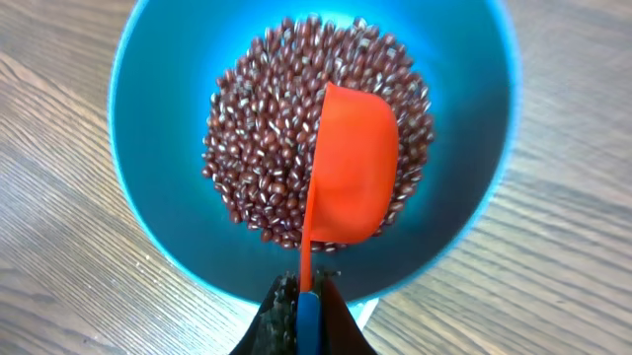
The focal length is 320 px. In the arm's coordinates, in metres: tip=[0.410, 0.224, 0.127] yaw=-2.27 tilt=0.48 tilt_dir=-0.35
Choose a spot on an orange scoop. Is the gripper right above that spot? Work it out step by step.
Orange scoop: at (354, 169)
Going straight down, the gripper lands at: (337, 247)
Offset right in the image ≈ 0.011 m
Offset up in the image ≈ 0.038 m
Image right, in the arm's axes = (cos(yaw), sin(yaw)) = (cos(-2.27), sin(-2.27)) = (-0.644, -0.765)
Image up, in the arm's axes = (-sin(yaw), cos(yaw)) = (0.765, -0.644)
Move = offset right * image right + offset up * image up = 0.011 * (-0.644, -0.765) + 0.038 * (0.765, -0.644) = (0.022, -0.033) m
New position = tip + move = (0.410, 0.224) + (0.022, -0.033) = (0.432, 0.191) m
Distance to move = sqrt(0.022^2 + (-0.033)^2) = 0.040 m
Lined up (within 0.02 m)? 0.040 >= 0.02, so no
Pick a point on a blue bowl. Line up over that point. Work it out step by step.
Blue bowl: at (188, 35)
Going straight down, the gripper lands at: (337, 247)
Offset right in the image ≈ -0.076 m
Offset up in the image ≈ 0.110 m
Image right, in the arm's axes = (cos(yaw), sin(yaw)) = (cos(-2.27), sin(-2.27)) = (-0.644, -0.765)
Image up, in the arm's axes = (-sin(yaw), cos(yaw)) = (0.765, -0.644)
Move = offset right * image right + offset up * image up = -0.076 * (-0.644, -0.765) + 0.110 * (0.765, -0.644) = (0.133, -0.013) m
New position = tip + move = (0.410, 0.224) + (0.133, -0.013) = (0.543, 0.211) m
Distance to move = sqrt(0.133^2 + (-0.013)^2) = 0.134 m
Lined up already (within 0.02 m)? 0.134 >= 0.02, so no
